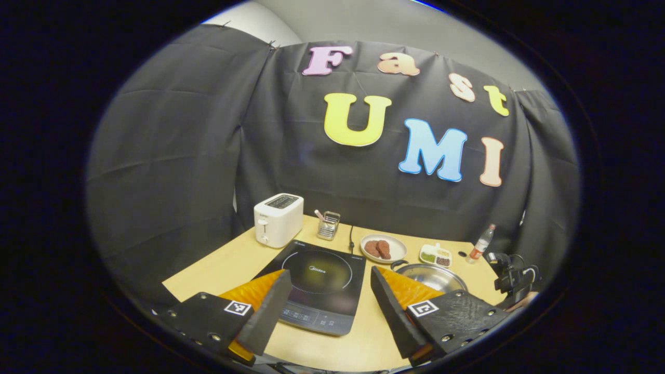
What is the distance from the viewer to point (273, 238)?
602mm

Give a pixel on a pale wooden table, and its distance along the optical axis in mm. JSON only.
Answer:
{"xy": [218, 265], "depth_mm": 431}

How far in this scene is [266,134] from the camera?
36.67 inches

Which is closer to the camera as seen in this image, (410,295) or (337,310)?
(410,295)

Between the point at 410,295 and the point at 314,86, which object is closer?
the point at 410,295

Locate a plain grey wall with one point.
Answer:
(374, 21)

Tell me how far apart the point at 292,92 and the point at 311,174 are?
1.973 feet

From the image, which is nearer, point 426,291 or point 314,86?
point 426,291

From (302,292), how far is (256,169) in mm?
884

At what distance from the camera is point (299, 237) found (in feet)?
2.44

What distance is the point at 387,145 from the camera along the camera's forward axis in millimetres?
814

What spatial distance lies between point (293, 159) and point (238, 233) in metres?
0.75

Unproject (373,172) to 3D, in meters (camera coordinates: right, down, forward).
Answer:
(0.224, -0.112, 0.869)

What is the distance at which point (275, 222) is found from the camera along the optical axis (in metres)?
0.58

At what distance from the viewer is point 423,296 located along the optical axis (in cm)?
8.2

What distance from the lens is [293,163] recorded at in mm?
948

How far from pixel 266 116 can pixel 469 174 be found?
132.4cm

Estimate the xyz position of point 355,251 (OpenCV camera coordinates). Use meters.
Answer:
(0.101, 0.304, 0.682)

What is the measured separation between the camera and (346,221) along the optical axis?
0.98 meters
